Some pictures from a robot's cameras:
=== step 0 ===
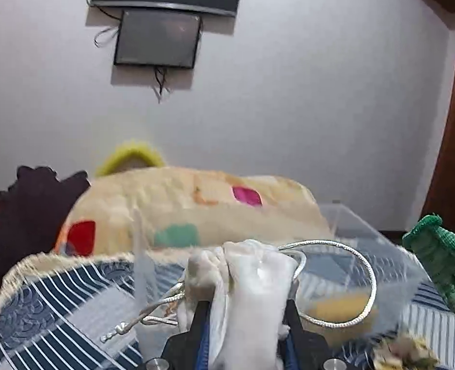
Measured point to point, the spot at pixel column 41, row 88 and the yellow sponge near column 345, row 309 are 161.1 centimetres apart.
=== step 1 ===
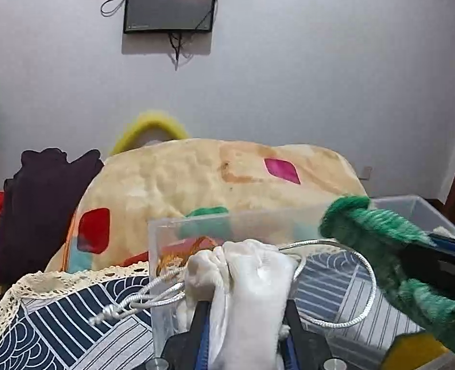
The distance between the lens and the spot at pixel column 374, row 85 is 152.5 centimetres.
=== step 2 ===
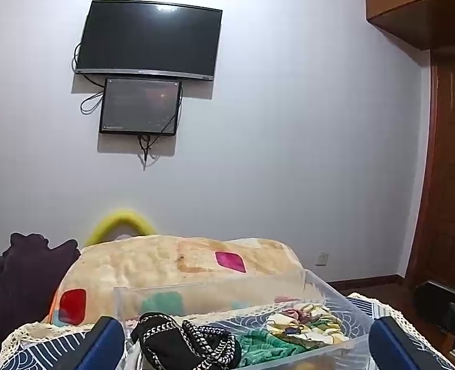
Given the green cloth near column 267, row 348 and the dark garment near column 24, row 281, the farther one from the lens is the dark garment.
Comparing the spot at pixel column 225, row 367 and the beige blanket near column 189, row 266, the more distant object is the beige blanket near column 189, row 266.
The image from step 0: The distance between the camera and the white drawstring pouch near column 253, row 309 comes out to 9.0 centimetres.
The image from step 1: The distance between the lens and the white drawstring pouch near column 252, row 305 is 9.0 centimetres.
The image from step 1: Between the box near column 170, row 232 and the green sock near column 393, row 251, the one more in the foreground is the green sock.
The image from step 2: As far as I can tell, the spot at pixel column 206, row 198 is 164.0 centimetres from the camera.
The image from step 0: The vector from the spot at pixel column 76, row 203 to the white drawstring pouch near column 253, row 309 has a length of 69.0 centimetres.
